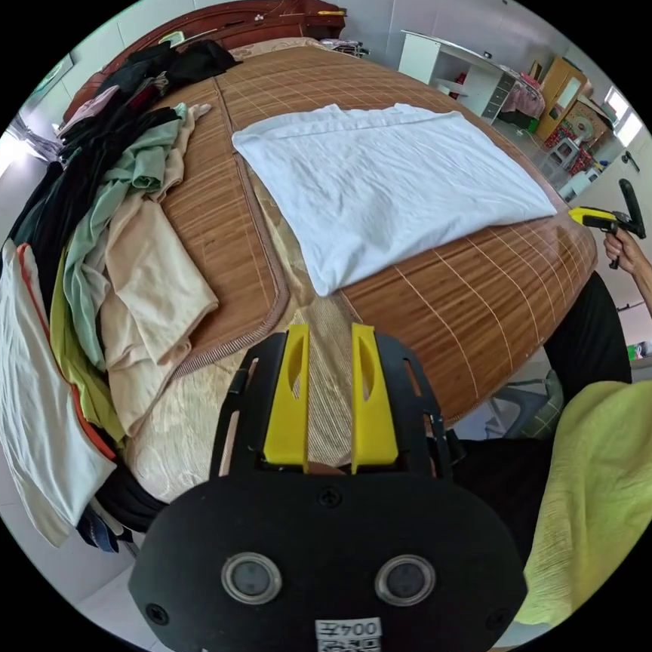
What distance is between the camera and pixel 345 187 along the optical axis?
0.257 m

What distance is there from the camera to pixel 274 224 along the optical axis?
25.7 cm

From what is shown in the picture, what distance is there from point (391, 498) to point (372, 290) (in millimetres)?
204

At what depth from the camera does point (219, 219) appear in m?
0.264

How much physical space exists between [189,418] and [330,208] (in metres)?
0.287

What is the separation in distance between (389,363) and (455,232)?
10.08 inches

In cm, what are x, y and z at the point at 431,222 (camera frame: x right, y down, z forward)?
(14.0, -14.0, 24.6)

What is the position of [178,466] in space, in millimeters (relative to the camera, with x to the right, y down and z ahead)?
(-153, 143, 158)

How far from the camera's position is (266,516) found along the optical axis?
3.9 cm

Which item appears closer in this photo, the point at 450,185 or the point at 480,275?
the point at 480,275

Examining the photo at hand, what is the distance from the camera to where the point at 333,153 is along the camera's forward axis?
27.7 cm

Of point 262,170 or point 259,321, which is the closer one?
point 259,321

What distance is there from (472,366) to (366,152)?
35.5cm

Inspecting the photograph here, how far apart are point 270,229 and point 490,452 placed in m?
0.417

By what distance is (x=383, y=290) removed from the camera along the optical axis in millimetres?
226

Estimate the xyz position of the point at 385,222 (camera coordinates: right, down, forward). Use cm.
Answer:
(7.4, -12.8, 24.1)

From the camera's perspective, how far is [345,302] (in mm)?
222

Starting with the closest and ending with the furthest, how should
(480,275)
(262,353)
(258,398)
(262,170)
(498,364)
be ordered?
1. (258,398)
2. (262,353)
3. (498,364)
4. (480,275)
5. (262,170)

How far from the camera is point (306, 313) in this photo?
21.6 centimetres

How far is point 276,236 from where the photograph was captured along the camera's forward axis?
252mm

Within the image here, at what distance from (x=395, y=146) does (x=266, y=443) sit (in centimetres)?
45.6

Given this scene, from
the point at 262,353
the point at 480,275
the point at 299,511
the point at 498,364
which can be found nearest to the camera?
the point at 299,511

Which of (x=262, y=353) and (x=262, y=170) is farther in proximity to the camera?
(x=262, y=170)
